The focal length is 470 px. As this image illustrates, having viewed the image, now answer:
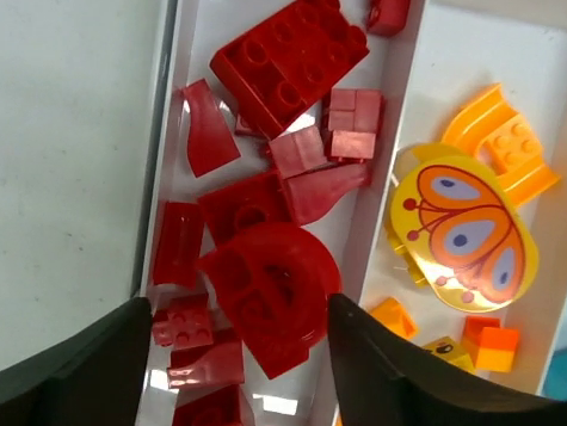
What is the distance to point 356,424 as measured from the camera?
11.1 cm

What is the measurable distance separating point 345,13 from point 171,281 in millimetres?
125

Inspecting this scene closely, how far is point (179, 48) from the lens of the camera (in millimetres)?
181

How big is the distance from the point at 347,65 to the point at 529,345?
0.136 m

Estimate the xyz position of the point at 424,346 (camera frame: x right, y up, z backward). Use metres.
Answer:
(0.063, -0.060, -0.212)

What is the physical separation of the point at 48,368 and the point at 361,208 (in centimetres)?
13.6

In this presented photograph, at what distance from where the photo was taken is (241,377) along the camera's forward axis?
190mm

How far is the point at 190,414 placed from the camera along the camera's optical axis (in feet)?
0.646

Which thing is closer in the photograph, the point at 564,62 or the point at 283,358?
the point at 283,358

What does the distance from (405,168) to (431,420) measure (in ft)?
0.400

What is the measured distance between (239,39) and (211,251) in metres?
0.074

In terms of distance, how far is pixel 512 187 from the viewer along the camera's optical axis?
0.662 ft

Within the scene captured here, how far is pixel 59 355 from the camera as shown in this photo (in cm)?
9.1

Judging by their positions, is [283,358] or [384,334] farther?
[283,358]

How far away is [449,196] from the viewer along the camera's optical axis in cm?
17.0

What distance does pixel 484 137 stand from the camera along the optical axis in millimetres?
196

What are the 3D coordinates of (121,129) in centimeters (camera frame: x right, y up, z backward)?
(-6.8, 3.5, -19.5)

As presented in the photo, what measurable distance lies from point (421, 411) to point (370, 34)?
162 mm

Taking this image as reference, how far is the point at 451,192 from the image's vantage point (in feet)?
0.559

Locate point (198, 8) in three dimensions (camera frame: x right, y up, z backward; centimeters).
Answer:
(-3.4, 8.1, -19.2)

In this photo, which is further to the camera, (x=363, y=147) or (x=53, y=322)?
(x=53, y=322)

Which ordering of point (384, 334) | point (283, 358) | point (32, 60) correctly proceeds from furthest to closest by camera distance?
point (32, 60) → point (283, 358) → point (384, 334)

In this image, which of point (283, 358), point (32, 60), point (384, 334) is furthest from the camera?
point (32, 60)
